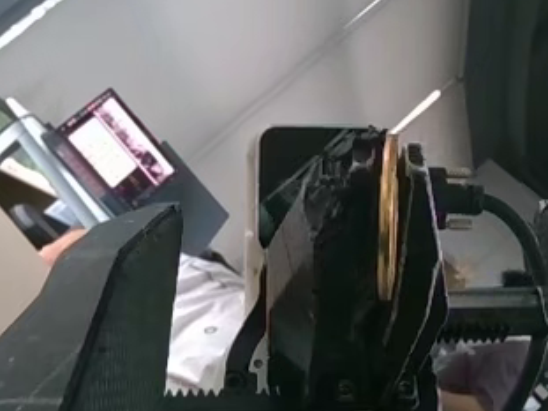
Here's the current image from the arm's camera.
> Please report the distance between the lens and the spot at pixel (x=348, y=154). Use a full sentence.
From where the picture was taken, the spot at pixel (x=348, y=154) is about 0.118 m away.
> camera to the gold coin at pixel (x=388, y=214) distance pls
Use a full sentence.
The photo places the gold coin at pixel (x=388, y=214) at a depth of 0.114 m.
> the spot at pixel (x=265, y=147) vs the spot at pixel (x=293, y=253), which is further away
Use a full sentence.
Of the spot at pixel (x=265, y=147) and the spot at pixel (x=293, y=253), the one sitting further away is the spot at pixel (x=265, y=147).
